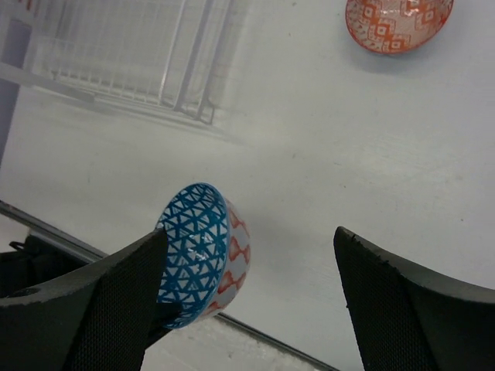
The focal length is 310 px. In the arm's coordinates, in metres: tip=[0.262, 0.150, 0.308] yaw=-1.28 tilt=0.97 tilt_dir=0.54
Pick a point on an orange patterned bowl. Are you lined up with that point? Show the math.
Orange patterned bowl: at (384, 26)
Spot straight below the gripper: (325, 211)
Offset right in the picture ≈ 0.082 m
Offset up in the picture ≈ 0.250 m
Picture right, in the arm's axes = (cos(yaw), sin(yaw)) = (cos(-1.28), sin(-1.28)) = (0.287, -0.958)
Picture up, in the arm's axes = (-sin(yaw), cos(yaw)) = (0.958, 0.287)
Move = offset right × picture right + offset up × picture up = 0.082 × (0.287, -0.958) + 0.250 × (0.958, 0.287) = (0.263, -0.007) m
Target = tip + move = (0.262, 0.150) + (0.263, -0.007) = (0.525, 0.143) m
Length of the move = √(0.263² + (-0.007)²) = 0.263 m
Lined up (within 0.02 m)? 0.263 ≥ 0.02, so no
